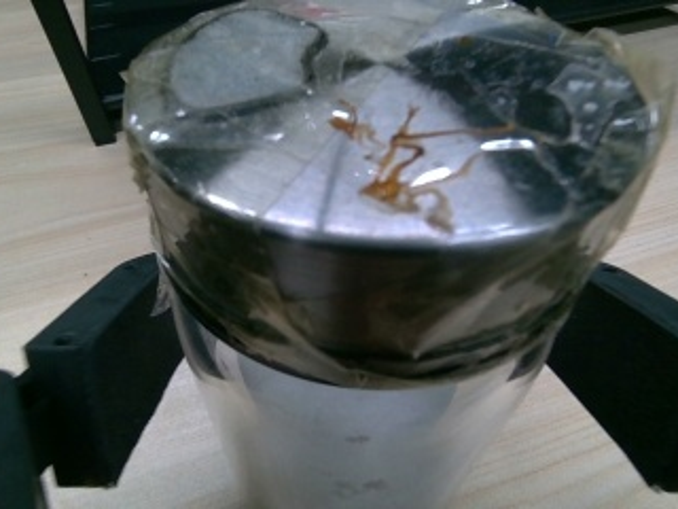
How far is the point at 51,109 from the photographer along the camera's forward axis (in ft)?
0.944

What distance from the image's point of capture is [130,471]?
138 millimetres

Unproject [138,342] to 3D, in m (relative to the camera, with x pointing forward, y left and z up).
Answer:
(0.078, 0.035, -0.015)

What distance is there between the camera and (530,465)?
14.5cm

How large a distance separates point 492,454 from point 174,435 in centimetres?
10.2

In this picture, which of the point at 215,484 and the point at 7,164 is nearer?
the point at 215,484

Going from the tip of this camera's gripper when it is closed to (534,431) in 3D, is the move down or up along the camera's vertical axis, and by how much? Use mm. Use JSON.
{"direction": "down", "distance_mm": 50}

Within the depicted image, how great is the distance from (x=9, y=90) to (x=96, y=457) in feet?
1.100

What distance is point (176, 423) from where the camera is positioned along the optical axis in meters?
0.149

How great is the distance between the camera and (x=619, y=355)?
81mm

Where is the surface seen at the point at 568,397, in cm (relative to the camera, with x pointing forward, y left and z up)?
(16.2, -7.9, -5.0)

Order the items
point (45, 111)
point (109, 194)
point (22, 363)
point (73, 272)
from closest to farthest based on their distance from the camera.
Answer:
point (22, 363) → point (73, 272) → point (109, 194) → point (45, 111)

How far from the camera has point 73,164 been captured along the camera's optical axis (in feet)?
0.809

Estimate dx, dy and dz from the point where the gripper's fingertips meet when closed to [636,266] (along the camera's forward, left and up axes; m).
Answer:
(0.093, -0.126, 0.002)

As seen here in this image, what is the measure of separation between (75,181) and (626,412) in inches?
9.96

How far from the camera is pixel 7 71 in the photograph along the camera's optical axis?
324 millimetres

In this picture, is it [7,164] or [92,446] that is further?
[7,164]

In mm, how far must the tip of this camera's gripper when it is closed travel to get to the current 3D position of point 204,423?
78

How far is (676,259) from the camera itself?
21.1cm

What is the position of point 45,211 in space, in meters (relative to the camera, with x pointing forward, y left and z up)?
(0.219, 0.144, 0.021)

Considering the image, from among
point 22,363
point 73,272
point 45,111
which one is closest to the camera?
point 22,363

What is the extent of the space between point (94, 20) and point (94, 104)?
13.9cm

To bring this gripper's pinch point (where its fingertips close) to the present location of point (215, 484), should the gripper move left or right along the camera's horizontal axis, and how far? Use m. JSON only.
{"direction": "left", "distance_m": 0.042}

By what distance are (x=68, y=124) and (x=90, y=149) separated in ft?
0.118

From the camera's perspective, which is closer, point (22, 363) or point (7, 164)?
point (22, 363)

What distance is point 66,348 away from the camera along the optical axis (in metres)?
0.063
